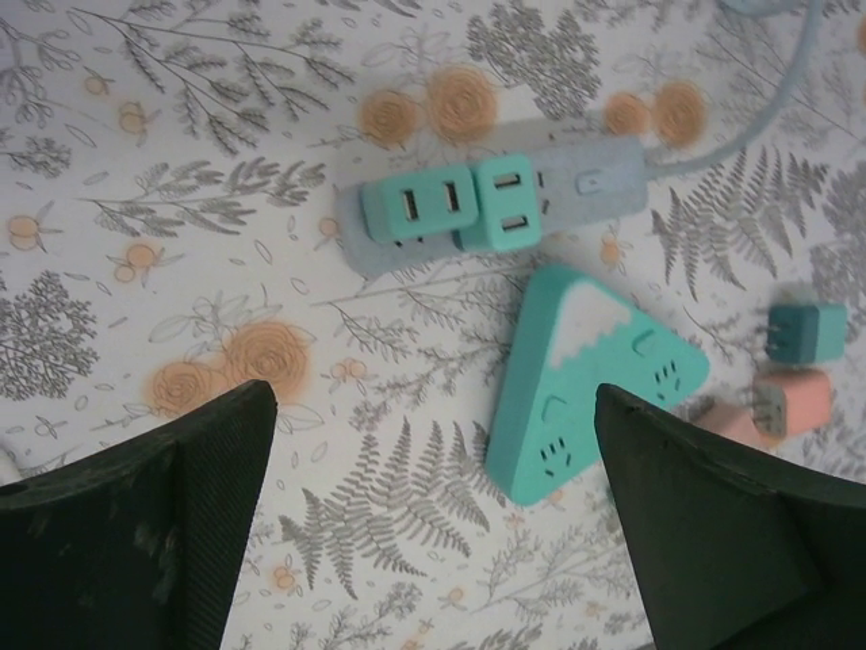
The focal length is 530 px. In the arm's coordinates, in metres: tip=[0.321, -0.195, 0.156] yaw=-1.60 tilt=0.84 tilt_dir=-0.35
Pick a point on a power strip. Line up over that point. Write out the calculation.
Power strip: at (596, 183)
Spot straight below the gripper: (345, 339)
Error right in the image ≈ 0.131 m
Error up in the image ≈ 0.084 m
Image right, in the arm's axes = (cos(yaw), sin(yaw)) = (cos(-1.60), sin(-1.60)) = (-0.029, -1.000)
Image up, in the arm's axes = (-sin(yaw), cos(yaw)) = (1.000, -0.029)
Move = error right × image right + error up × image up = 0.131 × (-0.029, -1.000) + 0.084 × (1.000, -0.029) = (0.080, -0.133) m
New position = tip + move = (0.321, -0.195) + (0.080, -0.133) = (0.401, -0.328) m
Distance to move = √(0.080² + (-0.133)²) = 0.155 m
Already lined up (within 0.02 m)? 0.155 ≥ 0.02, so no
